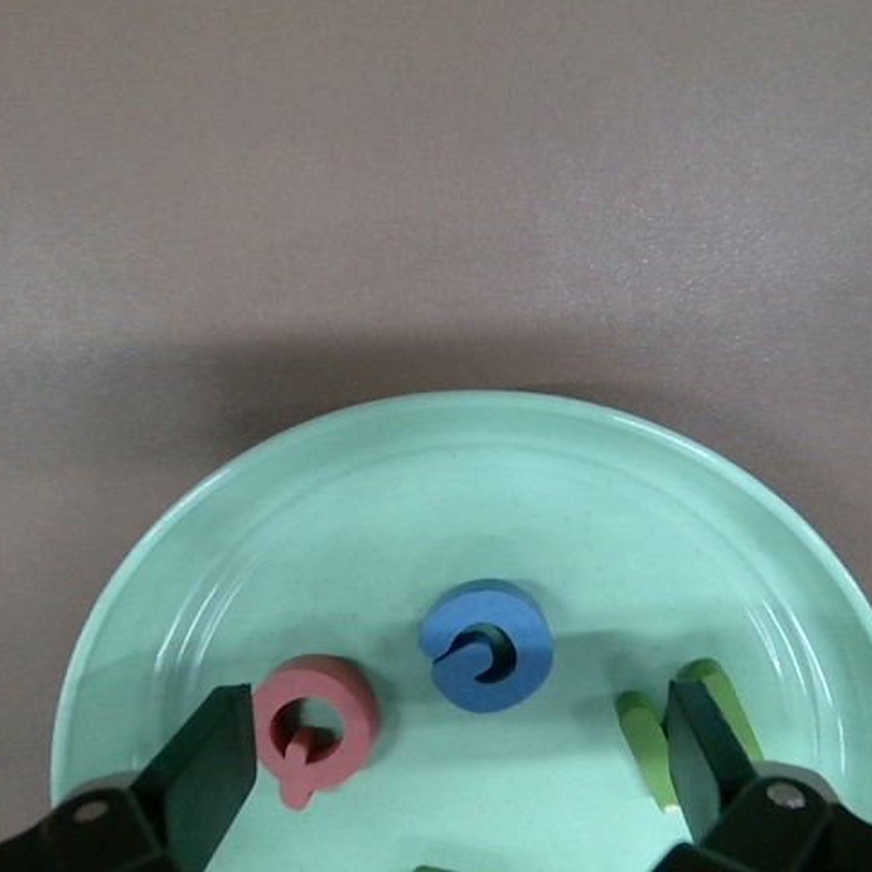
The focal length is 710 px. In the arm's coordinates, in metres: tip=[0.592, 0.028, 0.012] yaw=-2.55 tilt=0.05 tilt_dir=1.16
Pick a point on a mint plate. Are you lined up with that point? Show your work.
Mint plate: pixel (467, 500)
Where the gripper would land: (463, 683)
Gap right in the image ~ 0.002 m
Gap up in the image ~ 0.044 m
Image right, in the arm's axes = (cos(yaw), sin(yaw)) = (cos(-2.55), sin(-2.55)) = (-0.830, -0.558)
Image up, in the arm's axes = (-sin(yaw), cos(yaw)) = (0.558, -0.830)
Move = gap right * image right + gap up * image up = 0.002 * (-0.830, -0.558) + 0.044 * (0.558, -0.830) = (0.023, -0.038) m
Target = tip + move = (0.592, 0.028) + (0.023, -0.038) = (0.615, -0.010) m
Distance to move = sqrt(0.023**2 + (-0.038)**2) = 0.044 m
Lined up (within 0.02 m)? 0.044 >= 0.02, so no
